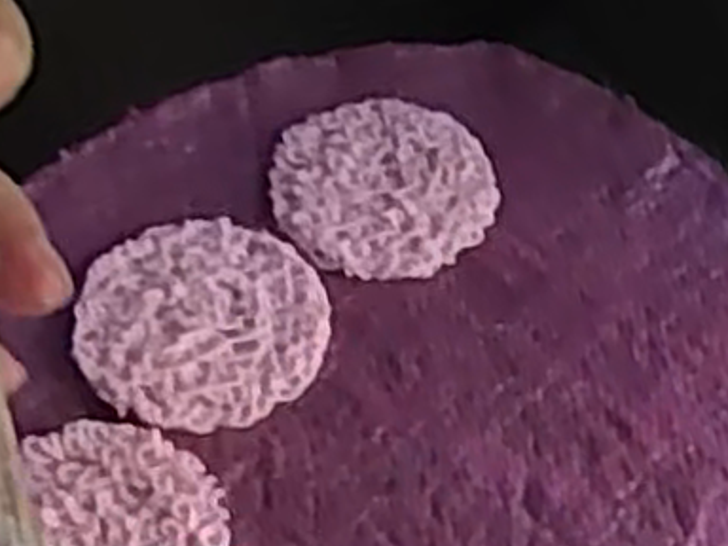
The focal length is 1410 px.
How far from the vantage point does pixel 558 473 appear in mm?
452

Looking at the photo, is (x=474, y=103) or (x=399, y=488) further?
(x=474, y=103)

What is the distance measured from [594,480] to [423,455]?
2.18 inches

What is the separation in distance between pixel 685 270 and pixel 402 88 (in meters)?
0.13

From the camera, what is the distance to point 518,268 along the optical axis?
1.637 ft

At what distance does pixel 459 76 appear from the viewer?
54.1 cm

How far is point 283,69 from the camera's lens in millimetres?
550

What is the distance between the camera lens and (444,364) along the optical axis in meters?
0.48

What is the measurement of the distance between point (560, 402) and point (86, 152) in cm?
20.0

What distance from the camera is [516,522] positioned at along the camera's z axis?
0.44 meters

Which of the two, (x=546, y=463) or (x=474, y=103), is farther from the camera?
(x=474, y=103)

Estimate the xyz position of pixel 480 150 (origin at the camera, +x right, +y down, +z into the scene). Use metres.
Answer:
(0.044, -0.046, 0.531)

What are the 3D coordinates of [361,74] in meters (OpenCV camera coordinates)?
(-0.001, -0.076, 0.545)

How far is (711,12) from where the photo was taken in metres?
0.80

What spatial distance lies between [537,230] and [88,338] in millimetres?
157

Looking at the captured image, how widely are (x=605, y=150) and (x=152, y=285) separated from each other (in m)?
0.17

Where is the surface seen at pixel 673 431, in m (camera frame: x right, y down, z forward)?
(0.102, 0.052, 0.457)

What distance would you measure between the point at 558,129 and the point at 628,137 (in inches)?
1.07

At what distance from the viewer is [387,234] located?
0.50 metres

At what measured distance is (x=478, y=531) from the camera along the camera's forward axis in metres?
0.44
